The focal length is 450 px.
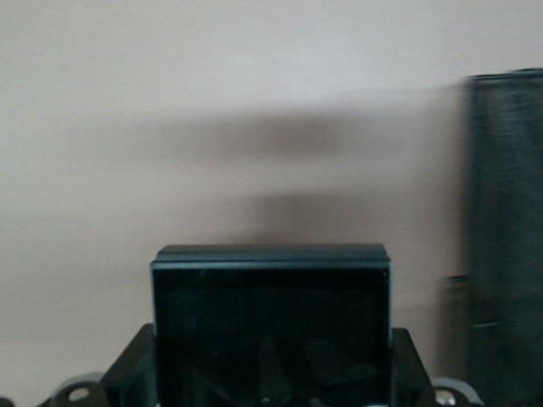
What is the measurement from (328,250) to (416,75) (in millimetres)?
184

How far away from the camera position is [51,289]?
0.326 m

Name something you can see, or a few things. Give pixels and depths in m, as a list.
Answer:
- squarish black phone [272,345]: 0.138 m

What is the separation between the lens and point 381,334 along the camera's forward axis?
0.442 ft

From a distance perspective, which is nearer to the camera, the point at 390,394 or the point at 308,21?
the point at 390,394

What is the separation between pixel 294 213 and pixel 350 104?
0.265ft

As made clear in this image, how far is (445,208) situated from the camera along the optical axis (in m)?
0.294

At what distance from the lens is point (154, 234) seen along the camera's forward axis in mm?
312

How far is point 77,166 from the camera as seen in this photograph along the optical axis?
30.5 cm

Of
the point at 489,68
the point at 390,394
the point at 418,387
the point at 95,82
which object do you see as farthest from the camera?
the point at 95,82

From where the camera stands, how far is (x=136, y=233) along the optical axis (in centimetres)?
31.3

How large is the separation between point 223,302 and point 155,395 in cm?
4.2

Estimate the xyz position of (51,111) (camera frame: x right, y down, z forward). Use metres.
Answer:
(-0.141, -0.060, 0.299)

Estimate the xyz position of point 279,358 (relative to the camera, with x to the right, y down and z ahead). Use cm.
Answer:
(0.3, 4.7, 13.8)

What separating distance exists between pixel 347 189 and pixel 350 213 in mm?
17

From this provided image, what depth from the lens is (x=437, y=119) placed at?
11.10 inches

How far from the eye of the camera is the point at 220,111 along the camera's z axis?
29.1 cm

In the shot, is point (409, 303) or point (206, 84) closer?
point (206, 84)
